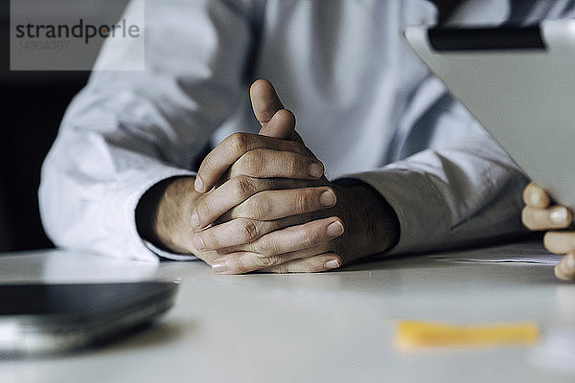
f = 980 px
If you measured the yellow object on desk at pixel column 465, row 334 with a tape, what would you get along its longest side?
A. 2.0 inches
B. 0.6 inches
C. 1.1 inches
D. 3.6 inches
D

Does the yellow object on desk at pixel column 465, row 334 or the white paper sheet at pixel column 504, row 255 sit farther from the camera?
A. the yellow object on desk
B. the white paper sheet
B

